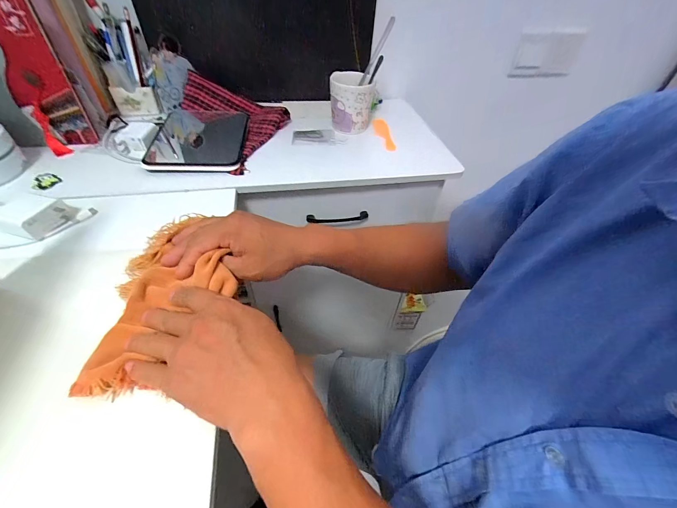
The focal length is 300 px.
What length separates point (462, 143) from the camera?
945 mm

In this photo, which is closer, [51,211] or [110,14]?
[51,211]

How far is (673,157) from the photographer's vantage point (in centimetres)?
18.8

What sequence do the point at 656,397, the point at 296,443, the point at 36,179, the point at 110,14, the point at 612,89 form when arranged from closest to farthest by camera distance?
the point at 656,397, the point at 296,443, the point at 36,179, the point at 110,14, the point at 612,89

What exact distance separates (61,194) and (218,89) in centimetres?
34.7

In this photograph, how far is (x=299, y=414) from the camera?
214mm

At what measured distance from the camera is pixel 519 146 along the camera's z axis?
3.189 feet

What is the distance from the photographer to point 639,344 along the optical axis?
0.164 metres

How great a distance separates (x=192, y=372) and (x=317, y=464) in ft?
0.358

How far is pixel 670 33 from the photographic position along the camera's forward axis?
0.775 m

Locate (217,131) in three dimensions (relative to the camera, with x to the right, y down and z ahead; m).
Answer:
(-0.273, -0.275, 0.681)

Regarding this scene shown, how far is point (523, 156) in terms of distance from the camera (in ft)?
3.278

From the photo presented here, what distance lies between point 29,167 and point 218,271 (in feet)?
1.397

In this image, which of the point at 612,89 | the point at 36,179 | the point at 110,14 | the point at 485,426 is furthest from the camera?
the point at 612,89

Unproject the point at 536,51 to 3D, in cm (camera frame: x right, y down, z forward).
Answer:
(45.9, -46.9, 70.1)

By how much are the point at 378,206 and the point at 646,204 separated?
79.8 cm

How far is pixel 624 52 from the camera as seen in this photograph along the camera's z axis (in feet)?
2.582

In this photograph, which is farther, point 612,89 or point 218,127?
point 612,89

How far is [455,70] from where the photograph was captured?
720 mm

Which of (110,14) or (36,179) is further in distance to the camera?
(110,14)

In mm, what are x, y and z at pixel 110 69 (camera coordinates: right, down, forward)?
(-433, -351, 576)

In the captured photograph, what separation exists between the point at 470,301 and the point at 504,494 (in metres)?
0.154

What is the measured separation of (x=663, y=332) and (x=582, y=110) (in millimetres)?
1043
